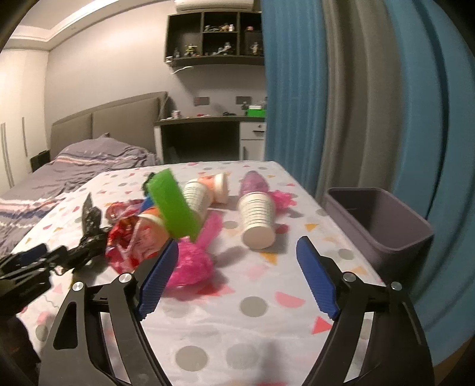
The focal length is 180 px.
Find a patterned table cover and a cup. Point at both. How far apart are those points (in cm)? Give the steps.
Patterned table cover: at (253, 326), depth ≈ 16.5 cm
Cup: at (256, 207), depth ≈ 29.4 cm
Gap in the image plane ≈ 12.6 cm
Depth gap = 29.4 - 16.5 = 12.9 cm
Distance = sqrt(gap in the image plane^2 + depth gap^2) = sqrt(12.6^2 + 12.9^2) = 18.0 cm
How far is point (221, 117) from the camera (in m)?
1.40
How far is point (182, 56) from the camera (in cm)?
144.7
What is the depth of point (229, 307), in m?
0.19
